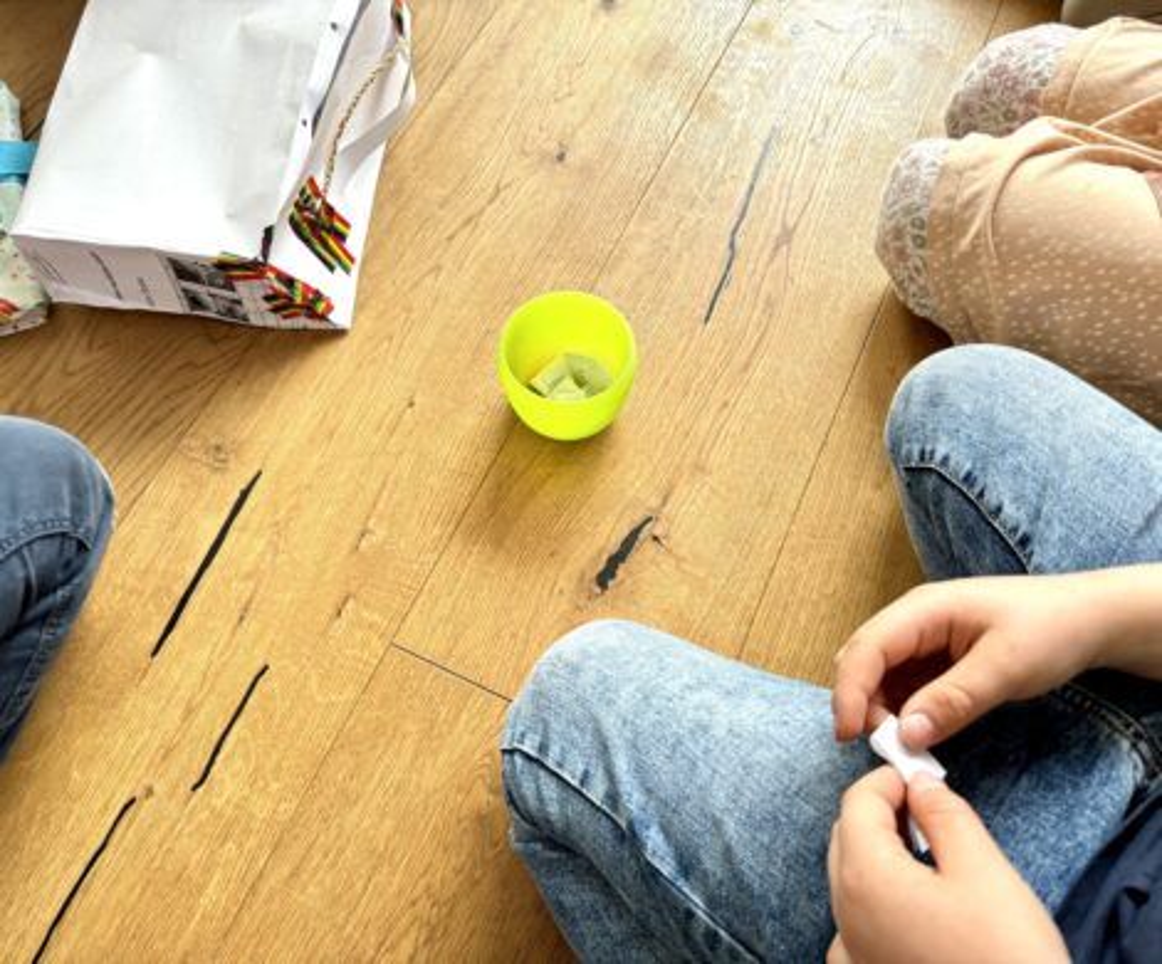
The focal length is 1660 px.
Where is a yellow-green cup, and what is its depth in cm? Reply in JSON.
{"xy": [557, 339], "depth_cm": 102.0}
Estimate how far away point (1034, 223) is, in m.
0.930
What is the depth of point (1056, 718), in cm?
76.6
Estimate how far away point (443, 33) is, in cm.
113.7
